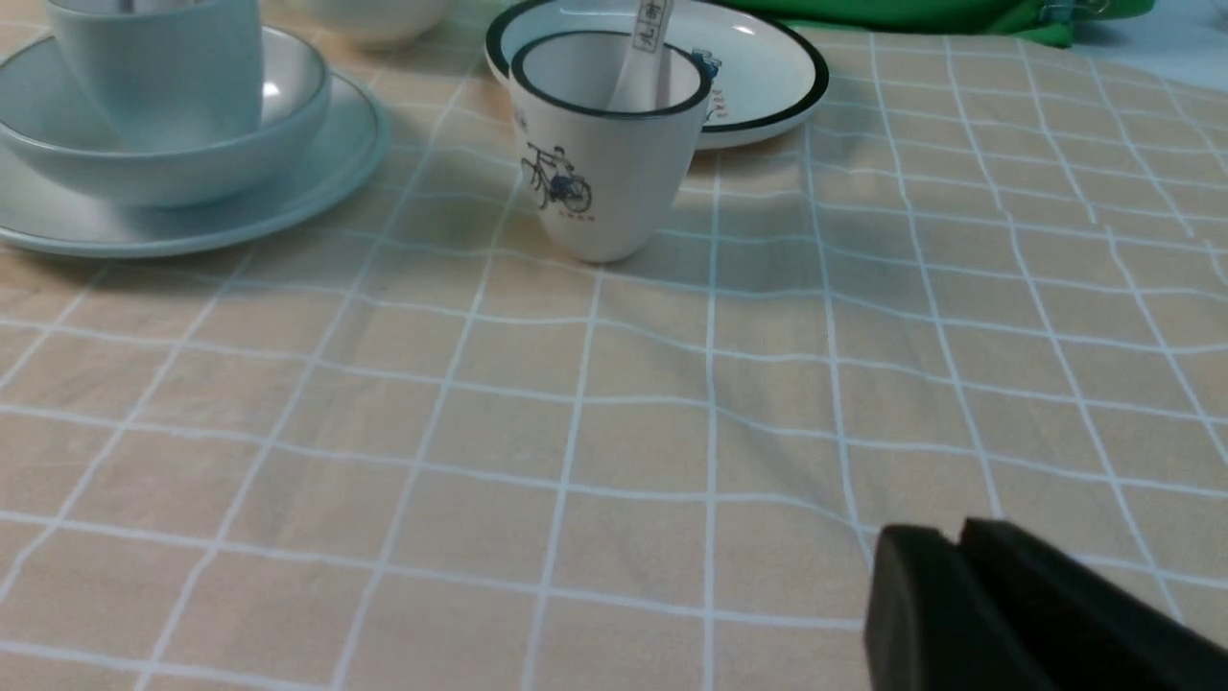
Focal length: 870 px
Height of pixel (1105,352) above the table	0.00 meters.
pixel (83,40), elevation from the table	0.08 meters.
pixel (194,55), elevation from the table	0.07 meters.
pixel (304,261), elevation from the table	0.00 meters.
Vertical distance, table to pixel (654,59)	0.07 meters.
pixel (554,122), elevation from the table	0.07 meters.
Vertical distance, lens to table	0.22 meters.
